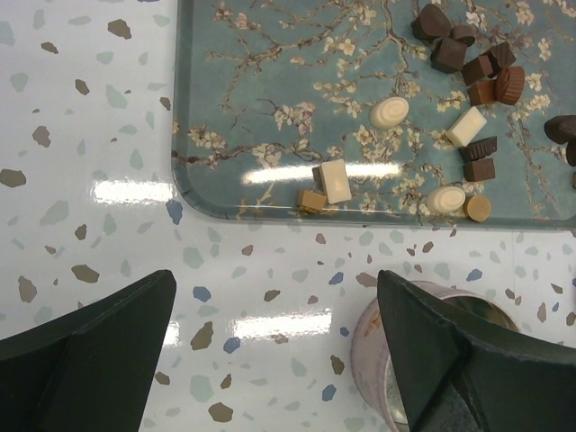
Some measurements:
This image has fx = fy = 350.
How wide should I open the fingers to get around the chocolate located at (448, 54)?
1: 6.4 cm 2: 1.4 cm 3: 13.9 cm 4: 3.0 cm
4
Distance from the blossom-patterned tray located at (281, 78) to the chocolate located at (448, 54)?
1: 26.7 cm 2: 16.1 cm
2
